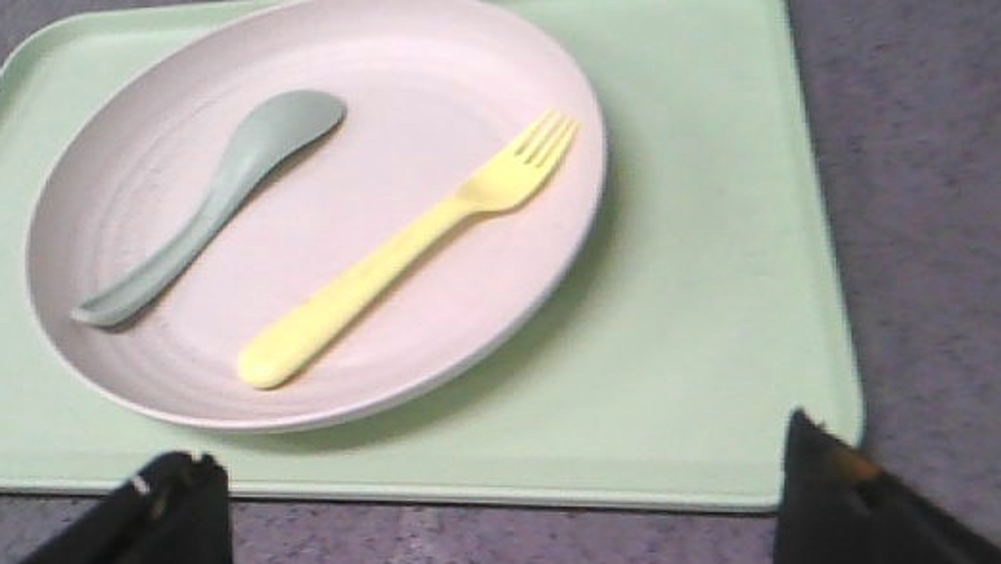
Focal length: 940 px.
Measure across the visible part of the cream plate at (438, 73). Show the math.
Real span ≈ 21.9 cm
Edges: (43, 327), (592, 95)
Span in the image = √((592 - 43)² + (327 - 95)²) = 596 px
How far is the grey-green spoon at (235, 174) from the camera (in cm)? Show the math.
Real span ≈ 14.1 cm
Edges: (83, 321), (321, 92)
Span in the image = √((321 - 83)² + (321 - 92)²) = 330 px
Distance = focal length · real span / span in the image = 940 · 14.1 / 330 = 40.2 cm
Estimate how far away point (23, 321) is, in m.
0.38
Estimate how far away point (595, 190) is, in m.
0.33
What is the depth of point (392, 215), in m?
0.38
